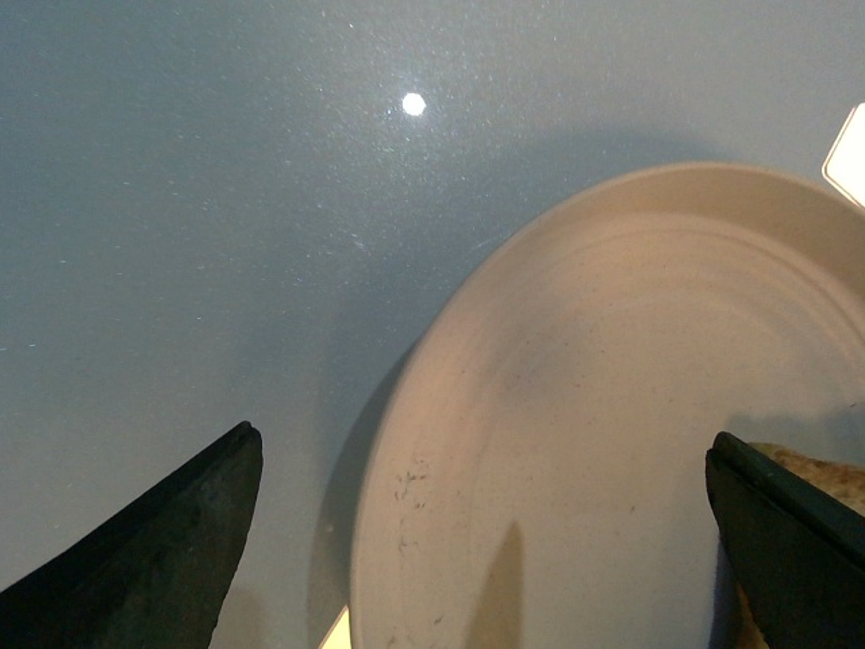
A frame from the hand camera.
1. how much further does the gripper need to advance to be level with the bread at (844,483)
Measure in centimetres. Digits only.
3.6
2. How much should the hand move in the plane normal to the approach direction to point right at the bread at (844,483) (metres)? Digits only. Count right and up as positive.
[+0.112, -0.047]
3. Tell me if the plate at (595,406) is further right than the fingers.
yes
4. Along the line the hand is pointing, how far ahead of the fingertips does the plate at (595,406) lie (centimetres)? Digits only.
5.2
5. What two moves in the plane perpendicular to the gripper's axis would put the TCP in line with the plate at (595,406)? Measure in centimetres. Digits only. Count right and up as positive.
[+4.1, -3.1]
